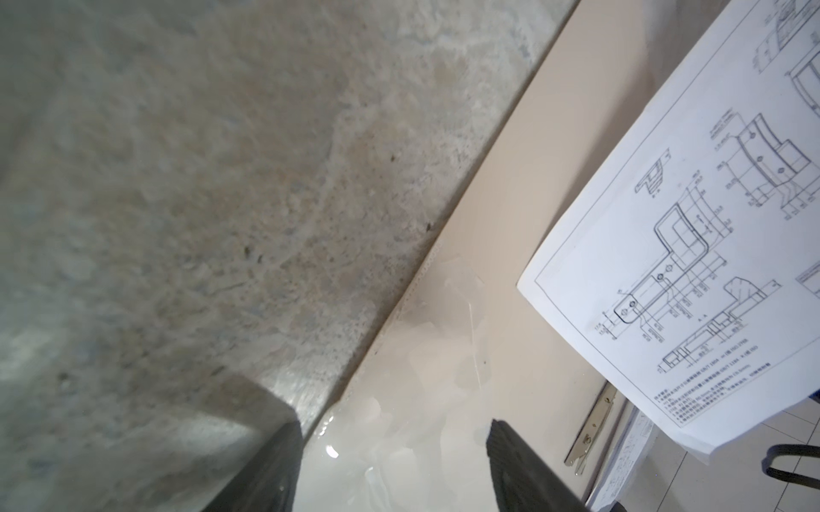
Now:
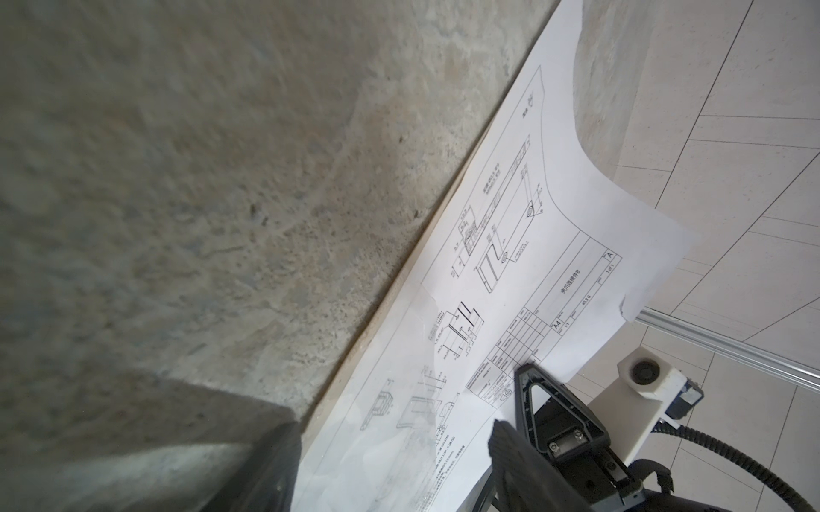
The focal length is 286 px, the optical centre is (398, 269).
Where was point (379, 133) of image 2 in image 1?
[365, 158]
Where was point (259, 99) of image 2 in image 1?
[235, 159]
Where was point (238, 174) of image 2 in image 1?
[228, 224]
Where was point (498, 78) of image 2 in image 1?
[513, 64]
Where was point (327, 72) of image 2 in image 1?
[296, 118]
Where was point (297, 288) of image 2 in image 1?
[303, 313]
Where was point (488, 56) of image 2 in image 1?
[493, 44]
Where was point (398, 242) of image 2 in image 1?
[411, 258]
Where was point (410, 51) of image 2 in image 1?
[386, 72]
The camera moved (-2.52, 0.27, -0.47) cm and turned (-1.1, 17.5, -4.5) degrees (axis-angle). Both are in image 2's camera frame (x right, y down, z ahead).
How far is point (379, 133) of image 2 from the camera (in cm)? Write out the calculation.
Same point in image 1: (365, 158)
Lens distortion: small, but non-square pixels can throw off triangulation
Estimated depth ≈ 7.8 cm
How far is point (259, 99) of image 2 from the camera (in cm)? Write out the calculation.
Same point in image 1: (235, 159)
Lens distortion: small, but non-square pixels can throw off triangulation
Estimated depth ≈ 5.4 cm
